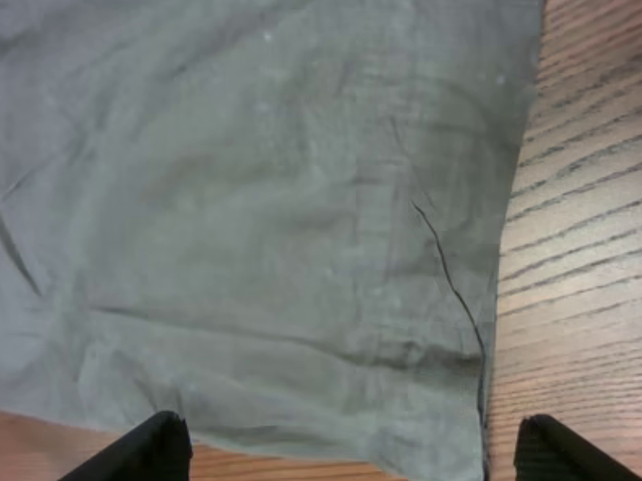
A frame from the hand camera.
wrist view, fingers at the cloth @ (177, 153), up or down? Up
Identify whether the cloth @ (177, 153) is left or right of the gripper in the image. Left
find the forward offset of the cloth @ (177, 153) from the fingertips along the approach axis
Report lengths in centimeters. Around 15.2 cm
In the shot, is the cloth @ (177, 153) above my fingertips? Yes
